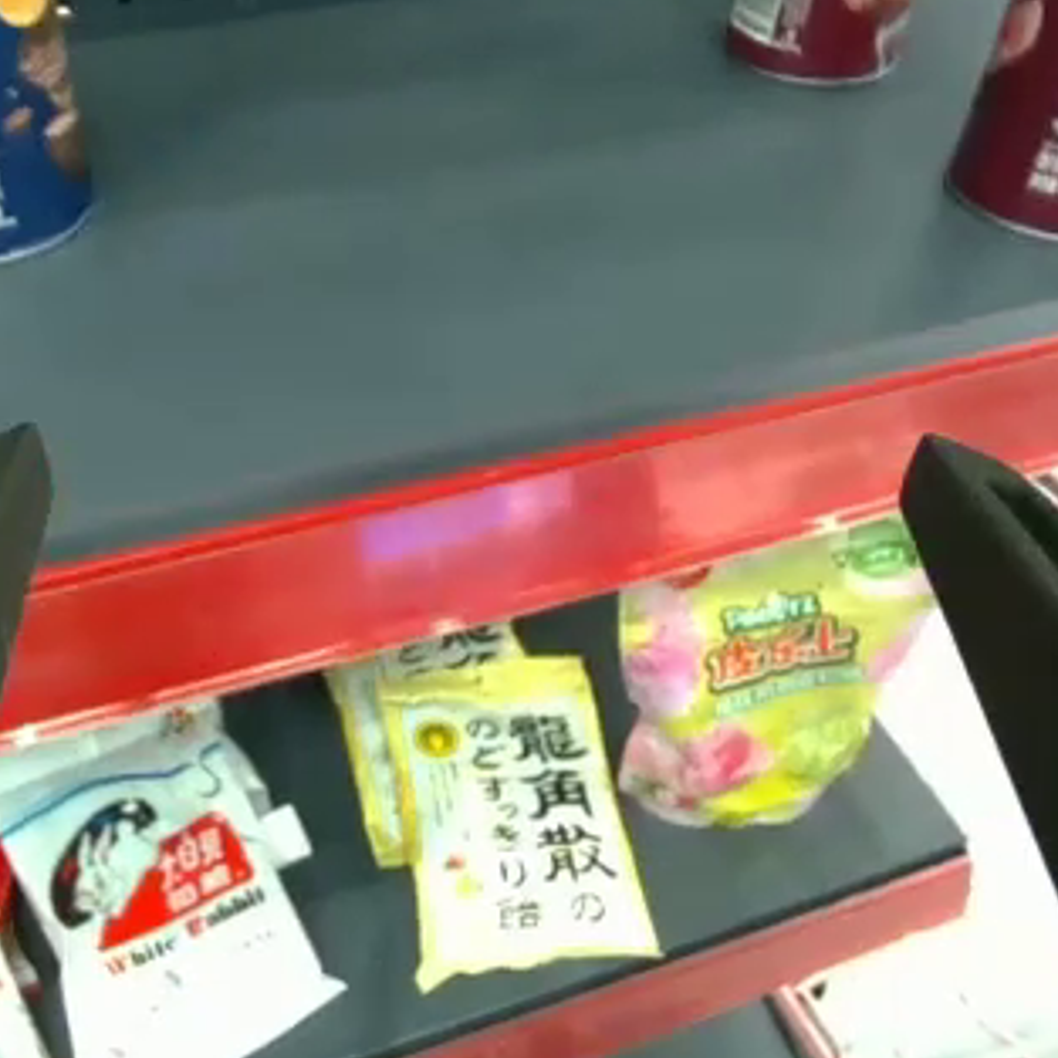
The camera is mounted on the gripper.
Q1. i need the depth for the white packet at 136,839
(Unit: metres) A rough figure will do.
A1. 0.60

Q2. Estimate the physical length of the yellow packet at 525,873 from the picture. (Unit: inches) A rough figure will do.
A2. 7

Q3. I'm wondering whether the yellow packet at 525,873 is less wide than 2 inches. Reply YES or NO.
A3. NO

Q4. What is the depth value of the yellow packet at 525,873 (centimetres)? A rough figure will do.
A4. 61

